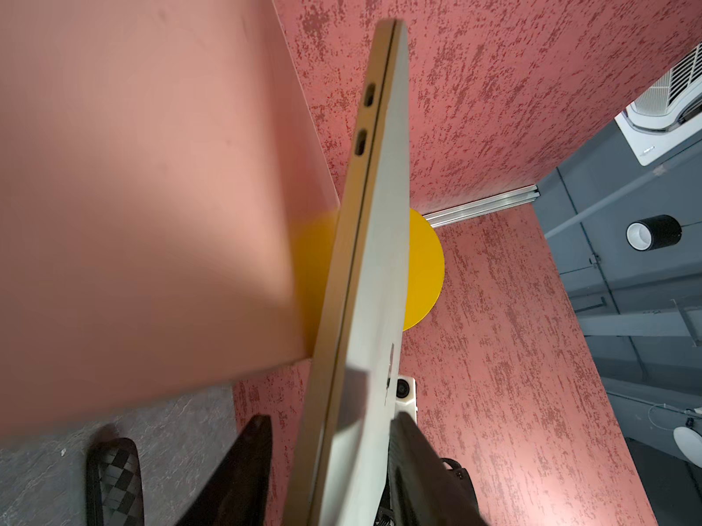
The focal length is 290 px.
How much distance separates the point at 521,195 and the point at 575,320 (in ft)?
1.110

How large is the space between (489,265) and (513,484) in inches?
20.19

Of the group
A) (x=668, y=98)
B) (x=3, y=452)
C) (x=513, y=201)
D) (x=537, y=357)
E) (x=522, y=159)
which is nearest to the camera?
(x=3, y=452)

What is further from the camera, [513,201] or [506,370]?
[513,201]

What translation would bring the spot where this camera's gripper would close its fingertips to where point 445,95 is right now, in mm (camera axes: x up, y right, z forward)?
(256, 129, 301)

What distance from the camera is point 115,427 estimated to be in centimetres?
43.2

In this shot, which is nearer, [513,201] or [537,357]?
[537,357]

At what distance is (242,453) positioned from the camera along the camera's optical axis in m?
0.074

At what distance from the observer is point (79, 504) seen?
1.182 feet

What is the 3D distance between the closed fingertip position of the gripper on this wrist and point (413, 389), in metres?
0.315

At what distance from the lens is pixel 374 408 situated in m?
0.123

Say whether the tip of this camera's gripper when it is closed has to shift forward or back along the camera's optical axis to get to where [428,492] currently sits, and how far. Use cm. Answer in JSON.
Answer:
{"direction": "back", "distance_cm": 3.0}

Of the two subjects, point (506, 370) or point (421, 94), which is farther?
point (506, 370)

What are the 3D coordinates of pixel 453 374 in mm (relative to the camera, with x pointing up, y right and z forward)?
(-280, 272, 817)

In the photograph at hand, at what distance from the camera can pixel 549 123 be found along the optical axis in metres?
0.535

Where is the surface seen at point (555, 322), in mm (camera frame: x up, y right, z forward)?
(-147, 535, 820)

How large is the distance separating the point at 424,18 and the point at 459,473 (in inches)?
18.81

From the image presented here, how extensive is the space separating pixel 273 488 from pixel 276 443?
0.339 ft

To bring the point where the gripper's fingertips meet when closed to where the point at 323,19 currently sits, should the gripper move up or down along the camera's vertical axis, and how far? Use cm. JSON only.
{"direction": "up", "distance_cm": 25.4}

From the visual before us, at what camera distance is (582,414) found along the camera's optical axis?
0.773 meters

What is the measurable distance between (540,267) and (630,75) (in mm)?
485

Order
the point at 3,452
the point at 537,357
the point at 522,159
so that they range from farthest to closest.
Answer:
1. the point at 537,357
2. the point at 522,159
3. the point at 3,452

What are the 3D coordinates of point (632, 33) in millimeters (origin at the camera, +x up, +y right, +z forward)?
(259, 337, 379)

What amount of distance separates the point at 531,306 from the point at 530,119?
501 millimetres

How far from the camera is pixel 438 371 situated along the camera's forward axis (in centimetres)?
82.1

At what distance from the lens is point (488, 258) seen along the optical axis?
2.848 ft

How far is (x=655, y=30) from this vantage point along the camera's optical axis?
384 millimetres
